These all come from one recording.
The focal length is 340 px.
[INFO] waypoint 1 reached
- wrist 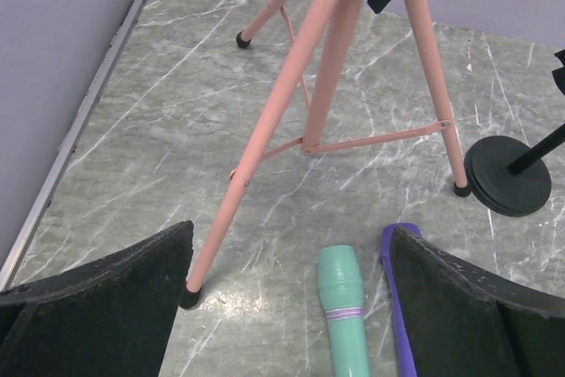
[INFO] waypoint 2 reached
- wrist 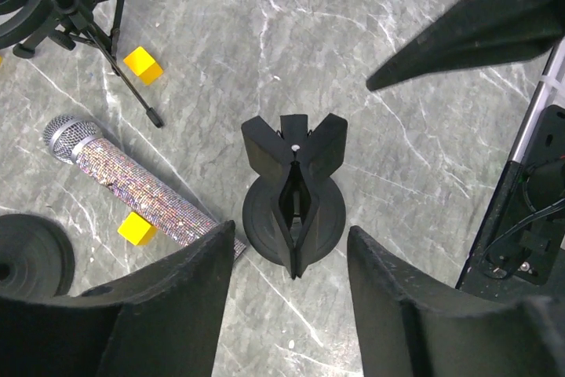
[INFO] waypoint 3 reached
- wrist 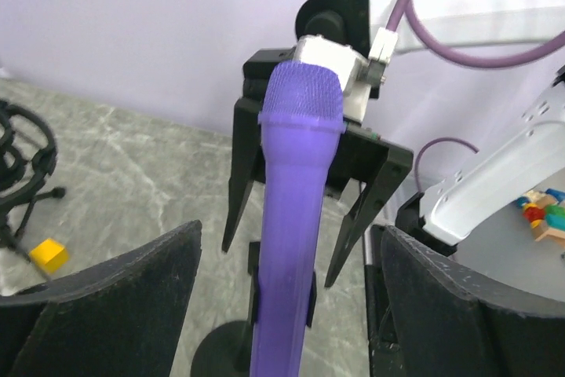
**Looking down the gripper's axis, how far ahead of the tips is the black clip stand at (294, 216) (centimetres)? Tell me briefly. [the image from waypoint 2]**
Looks like 0.8 centimeters.

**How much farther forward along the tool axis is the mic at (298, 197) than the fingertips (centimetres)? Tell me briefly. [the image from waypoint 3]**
3.4 centimeters along the approach axis.

